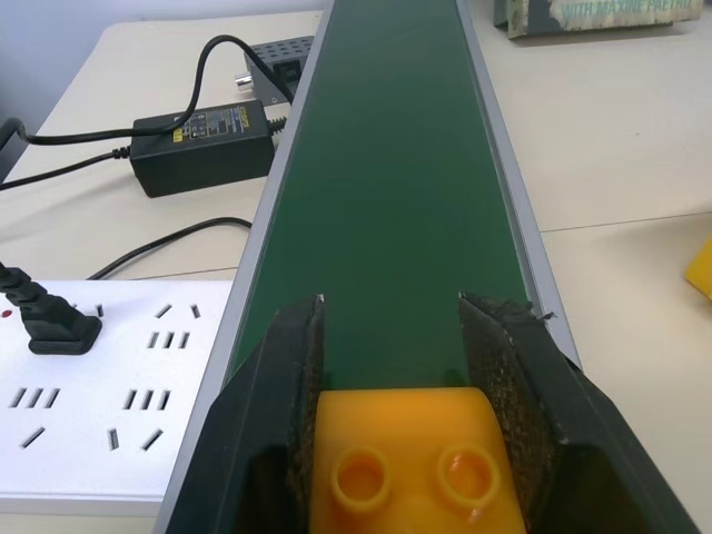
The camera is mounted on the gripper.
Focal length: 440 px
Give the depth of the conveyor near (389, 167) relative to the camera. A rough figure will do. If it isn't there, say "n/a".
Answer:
About 17 centimetres
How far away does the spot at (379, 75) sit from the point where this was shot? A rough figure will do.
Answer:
About 23 centimetres
